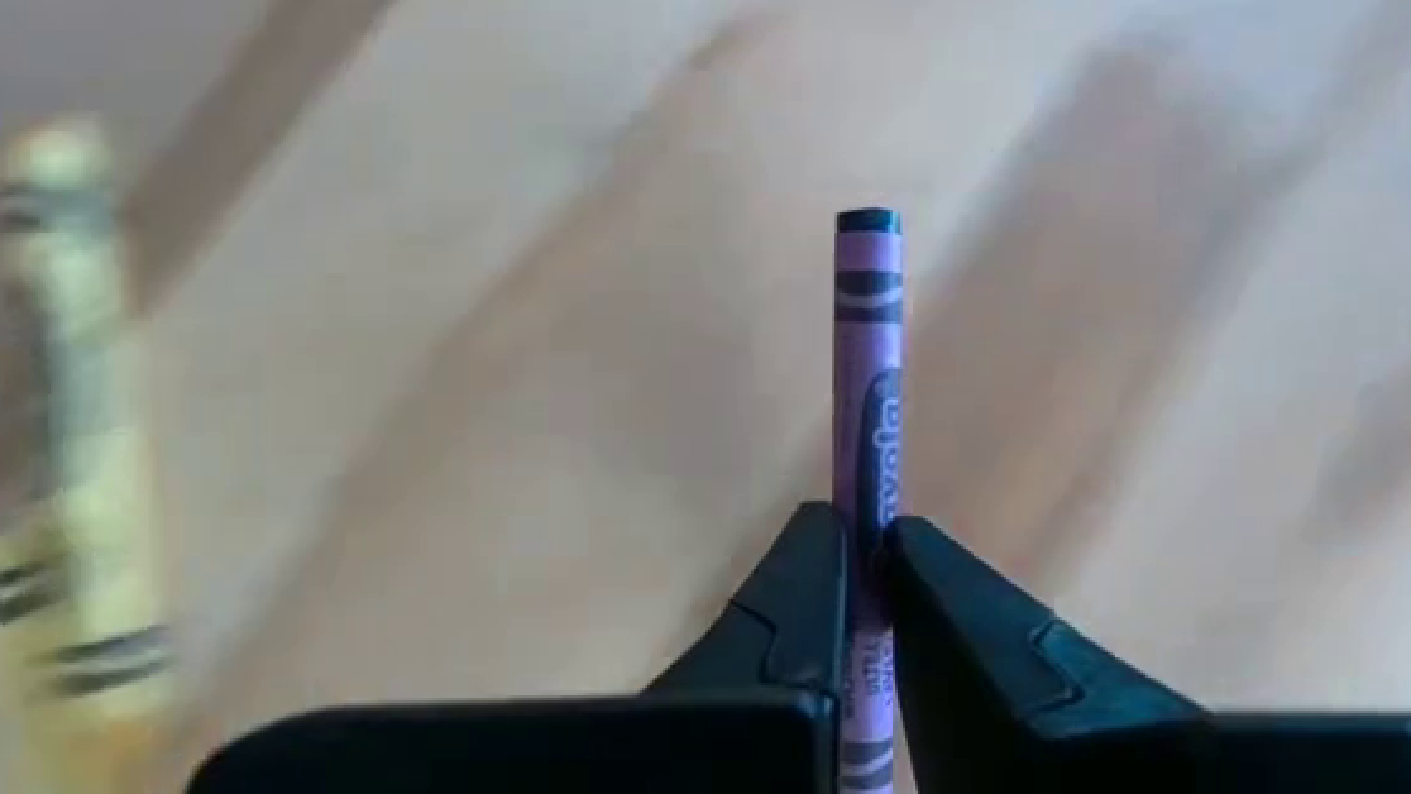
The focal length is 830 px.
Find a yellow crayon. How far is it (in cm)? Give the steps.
Position in the image: (51, 201)
Opposite edges: (49, 124), (123, 790)
Size in pixels = sqrt((123 - 49)^2 + (790 - 124)^2) = 670 px
Real size: about 9.2 cm
Distance from the camera = focal length * real size / size in pixels = 830 * 9.2 / 670 = 11.4 cm
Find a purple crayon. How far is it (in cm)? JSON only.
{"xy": [868, 390], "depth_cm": 10.1}
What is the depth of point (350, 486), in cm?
11.7
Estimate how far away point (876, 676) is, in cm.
9.8
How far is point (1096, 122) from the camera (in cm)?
13.0
